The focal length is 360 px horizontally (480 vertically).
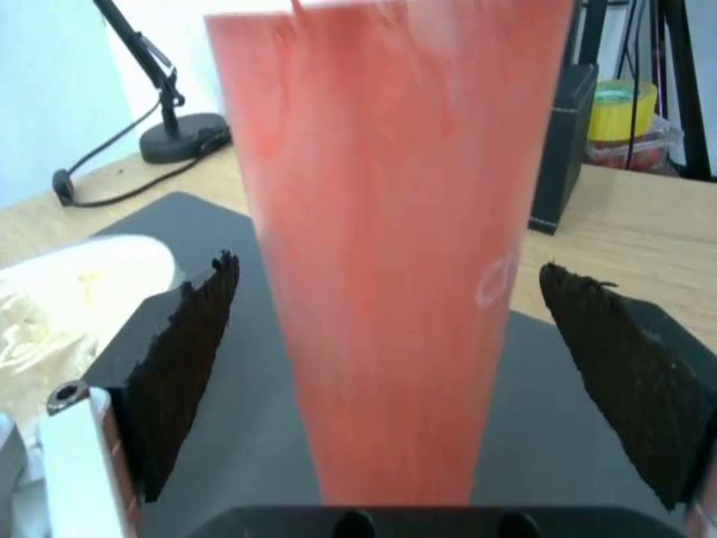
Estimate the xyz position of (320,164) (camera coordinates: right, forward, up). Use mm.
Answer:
(-6, 61, 13)

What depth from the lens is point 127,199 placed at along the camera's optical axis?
493mm

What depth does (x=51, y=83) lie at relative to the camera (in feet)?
2.742

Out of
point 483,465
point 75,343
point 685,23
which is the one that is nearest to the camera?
point 483,465

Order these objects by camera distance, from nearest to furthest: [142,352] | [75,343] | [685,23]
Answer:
[142,352]
[75,343]
[685,23]

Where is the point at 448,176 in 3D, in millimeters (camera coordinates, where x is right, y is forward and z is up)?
(15, 60, 11)

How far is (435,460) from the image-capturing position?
0.330ft

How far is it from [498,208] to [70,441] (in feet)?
0.264

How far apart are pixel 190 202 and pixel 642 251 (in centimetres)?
48.3

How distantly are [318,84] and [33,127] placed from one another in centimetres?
108.5

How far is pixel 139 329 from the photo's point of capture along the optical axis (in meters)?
0.084

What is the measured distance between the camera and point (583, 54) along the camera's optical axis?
0.939 meters

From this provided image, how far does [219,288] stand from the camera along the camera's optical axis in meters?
0.107

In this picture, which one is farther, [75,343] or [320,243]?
[75,343]

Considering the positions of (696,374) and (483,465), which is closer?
(696,374)

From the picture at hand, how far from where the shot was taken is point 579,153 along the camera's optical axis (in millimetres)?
360

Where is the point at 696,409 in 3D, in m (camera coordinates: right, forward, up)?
(0.067, 0.071, -0.021)

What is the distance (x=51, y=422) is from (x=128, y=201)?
504mm

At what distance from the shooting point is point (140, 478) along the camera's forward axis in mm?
75

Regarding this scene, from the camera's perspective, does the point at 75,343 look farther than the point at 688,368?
Yes

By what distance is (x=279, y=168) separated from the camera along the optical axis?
0.067 m

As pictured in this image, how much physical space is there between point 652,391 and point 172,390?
10.9 centimetres

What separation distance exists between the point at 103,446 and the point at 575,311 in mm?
115
